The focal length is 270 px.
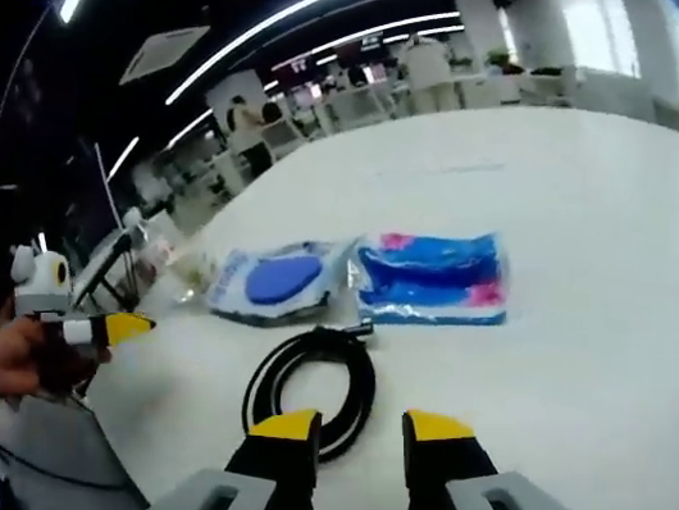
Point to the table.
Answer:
[598, 219]

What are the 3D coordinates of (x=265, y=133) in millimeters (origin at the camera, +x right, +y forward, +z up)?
(-781, 2598, 1290)

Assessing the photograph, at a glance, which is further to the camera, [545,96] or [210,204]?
[210,204]

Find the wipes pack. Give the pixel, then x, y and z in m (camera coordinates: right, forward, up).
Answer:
[281,278], at (-0.070, 0.319, -0.028)

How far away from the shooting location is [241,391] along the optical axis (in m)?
0.218

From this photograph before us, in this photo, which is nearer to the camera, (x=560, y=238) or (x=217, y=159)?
(x=560, y=238)

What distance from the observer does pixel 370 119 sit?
2.380m

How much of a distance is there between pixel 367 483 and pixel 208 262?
341 millimetres

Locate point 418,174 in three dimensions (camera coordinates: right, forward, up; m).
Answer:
(0.135, 0.446, 0.142)

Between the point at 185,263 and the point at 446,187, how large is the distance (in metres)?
0.391

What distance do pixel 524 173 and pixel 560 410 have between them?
358 mm

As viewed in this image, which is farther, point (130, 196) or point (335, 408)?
point (130, 196)

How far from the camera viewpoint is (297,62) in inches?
113.19

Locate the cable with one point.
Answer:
(313, 374)

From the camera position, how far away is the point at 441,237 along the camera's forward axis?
11.35 inches

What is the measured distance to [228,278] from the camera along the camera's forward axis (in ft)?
1.191

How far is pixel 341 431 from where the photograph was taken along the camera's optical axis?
15.1 centimetres

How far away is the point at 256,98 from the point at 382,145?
4202 mm

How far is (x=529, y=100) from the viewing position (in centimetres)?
223.6

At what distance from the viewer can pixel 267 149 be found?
2921 mm
